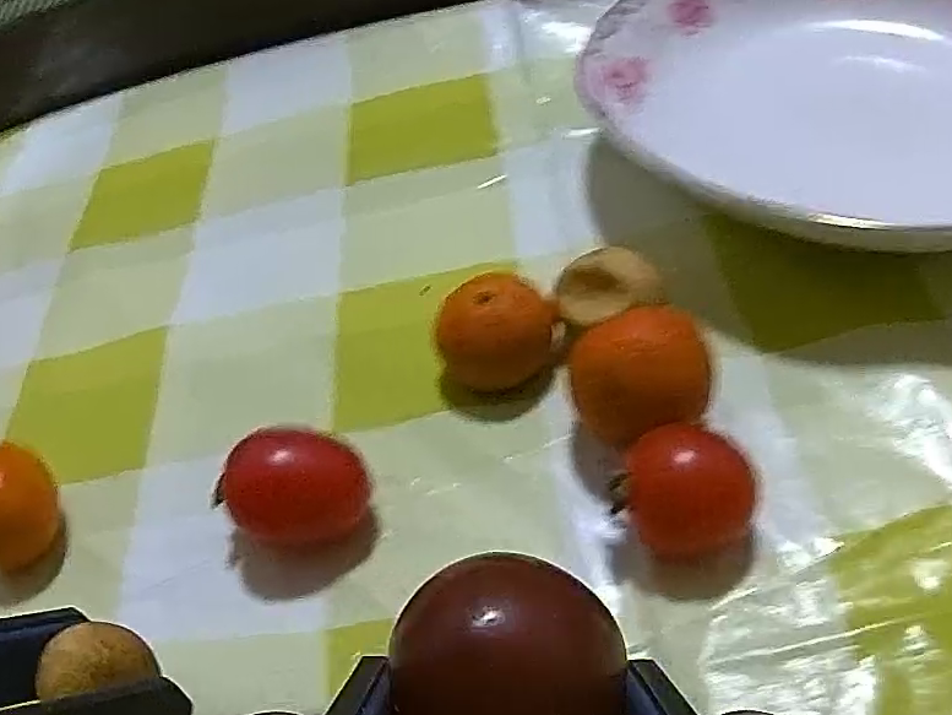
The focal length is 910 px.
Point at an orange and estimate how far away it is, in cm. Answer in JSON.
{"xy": [637, 373], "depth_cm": 19.4}
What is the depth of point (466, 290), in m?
0.226
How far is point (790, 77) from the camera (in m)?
0.288
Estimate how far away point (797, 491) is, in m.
0.199
